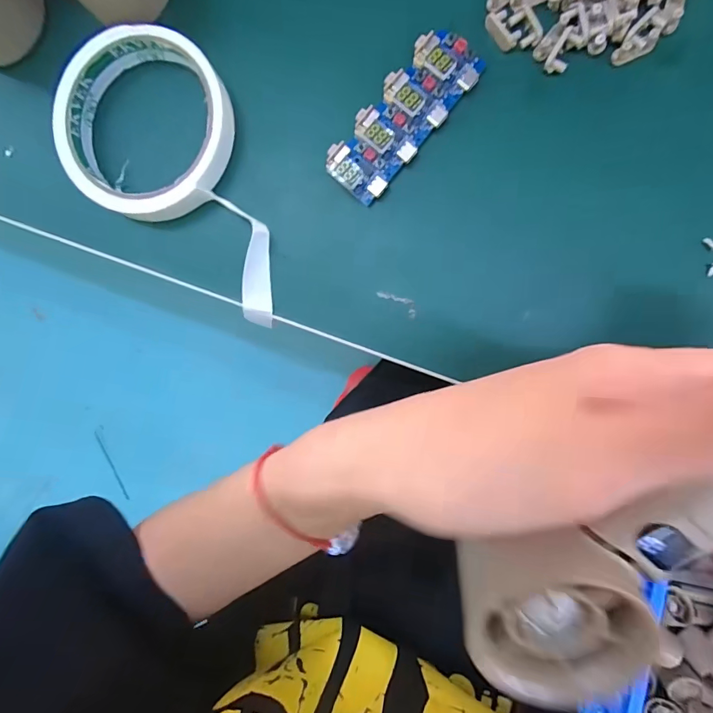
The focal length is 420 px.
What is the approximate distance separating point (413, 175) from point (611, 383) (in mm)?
146

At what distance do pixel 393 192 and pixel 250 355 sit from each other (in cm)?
132.3

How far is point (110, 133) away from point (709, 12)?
309 millimetres

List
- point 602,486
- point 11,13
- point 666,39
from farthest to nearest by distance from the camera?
point 11,13 → point 666,39 → point 602,486

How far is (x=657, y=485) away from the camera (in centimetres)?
9.6

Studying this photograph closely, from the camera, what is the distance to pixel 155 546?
8.46 inches

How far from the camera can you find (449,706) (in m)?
0.231

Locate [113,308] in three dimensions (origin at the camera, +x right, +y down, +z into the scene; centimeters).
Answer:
(-96.0, -18.9, 164.3)

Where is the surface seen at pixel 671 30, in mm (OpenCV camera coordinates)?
(144, -149, 190)

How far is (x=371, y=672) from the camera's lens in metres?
0.241

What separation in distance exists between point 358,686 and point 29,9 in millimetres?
409

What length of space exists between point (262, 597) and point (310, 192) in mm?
281

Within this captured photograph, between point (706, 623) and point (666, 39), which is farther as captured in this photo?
point (706, 623)

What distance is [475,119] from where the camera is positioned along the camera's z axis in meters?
0.208

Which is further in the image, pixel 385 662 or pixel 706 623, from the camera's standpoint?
pixel 706 623

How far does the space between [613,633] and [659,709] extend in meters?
0.828

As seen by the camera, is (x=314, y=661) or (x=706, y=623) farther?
(x=706, y=623)

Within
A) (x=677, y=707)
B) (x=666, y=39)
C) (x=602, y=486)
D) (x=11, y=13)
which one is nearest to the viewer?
(x=602, y=486)

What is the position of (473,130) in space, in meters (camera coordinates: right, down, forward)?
(0.059, -0.113, 0.209)

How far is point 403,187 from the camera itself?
0.215 m

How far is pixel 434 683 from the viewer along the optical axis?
245mm

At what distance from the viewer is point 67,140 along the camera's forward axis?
0.219m

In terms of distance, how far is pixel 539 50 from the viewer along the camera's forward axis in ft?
0.645
